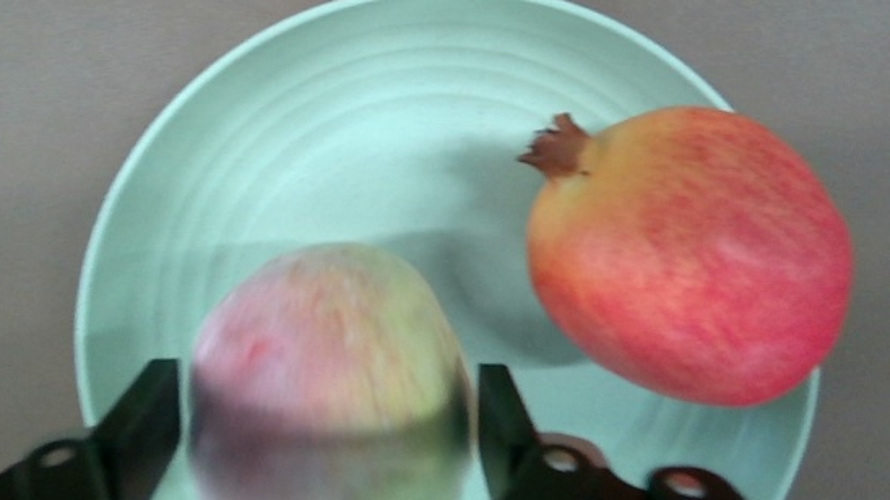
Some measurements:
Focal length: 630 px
- lateral correction for the green plate at (375, 116): right
- gripper lateral delta to the pomegranate-like fruit at (689, 241): right: 8.1 centimeters
- the green plate at (375, 116) approach depth from the jaw tips: 5.2 centimeters
- Vertical direction from the tool axis to the pomegranate-like fruit at (689, 241) in wrist view: up
- distance from camera to the pomegranate-like fruit at (689, 241): 14.0 centimeters
